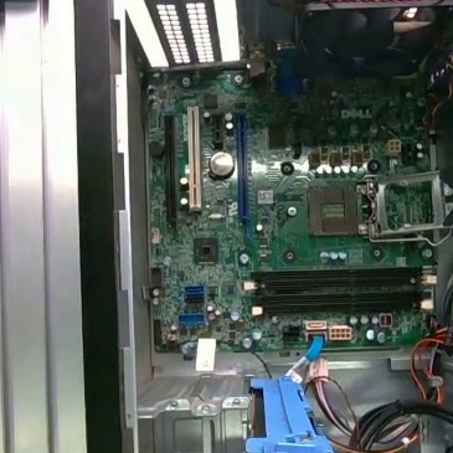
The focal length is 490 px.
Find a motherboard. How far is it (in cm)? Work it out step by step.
Pixel: (298, 205)
Edges: (149, 210), (447, 204)
Size in pixels = sqrt((447 - 149)**2 + (210 - 204)**2) = 298 px
Real size ~ 24.7 cm
Depth = focal length * real size / size in pixels = 490 * 24.7 / 298 = 40.6 cm
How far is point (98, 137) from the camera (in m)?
0.265
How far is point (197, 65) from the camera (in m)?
0.411
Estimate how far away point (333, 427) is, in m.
0.408
